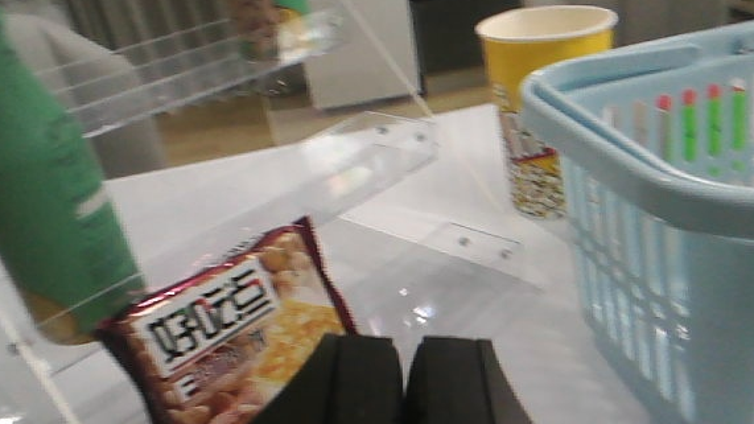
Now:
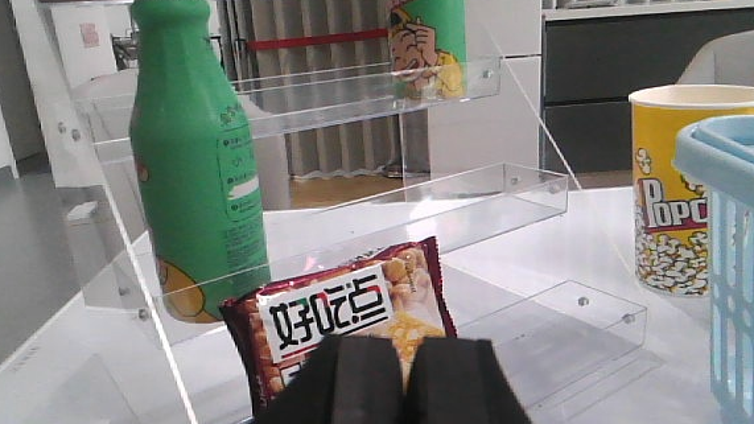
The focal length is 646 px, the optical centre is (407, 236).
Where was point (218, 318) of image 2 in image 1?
[96, 338]
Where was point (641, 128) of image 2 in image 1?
[494, 63]
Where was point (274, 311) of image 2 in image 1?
[152, 327]
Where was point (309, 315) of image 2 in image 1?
[191, 323]
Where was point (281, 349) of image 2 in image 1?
[168, 363]
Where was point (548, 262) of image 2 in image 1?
[429, 198]
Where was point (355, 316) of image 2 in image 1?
[240, 313]
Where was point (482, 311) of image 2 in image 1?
[374, 262]
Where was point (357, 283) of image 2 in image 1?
[235, 281]
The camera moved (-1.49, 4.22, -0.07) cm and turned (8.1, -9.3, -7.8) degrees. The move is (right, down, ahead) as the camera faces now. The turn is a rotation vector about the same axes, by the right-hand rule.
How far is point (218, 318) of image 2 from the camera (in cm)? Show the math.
Same point in image 1: (96, 338)
Lens distortion: small
With the camera's turn undone = (96, 338) rotated by (-8.1, 9.3, 7.8) degrees = (194, 389)
Disparity in y = 389 − 318 = 71 px
Pixels from centre = 389 − 236 = 153 px
Depth = (focal length × move down − pixels from centre × move ahead) / disparity = (646 × 4.22 − 153 × (-0.07)) / 71 = (2726.12 − (-10.71)) / 71 = 2736.83 / 71 = 38.5 cm
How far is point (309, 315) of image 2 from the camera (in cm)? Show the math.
Same point in image 1: (191, 323)
Lens distortion: small
With the camera's turn undone = (191, 323) rotated by (-8.1, 9.3, 7.8) degrees = (283, 390)
Disparity in y = 390 − 315 = 75 px
Pixels from centre = 390 − 236 = 154 px
Depth = (focal length × move down − pixels from centre × move ahead) / disparity = (646 × 4.22 − 154 × (-0.07)) / 75 = (2726.12 − (-10.78)) / 75 = 2736.9 / 75 = 36.5 cm
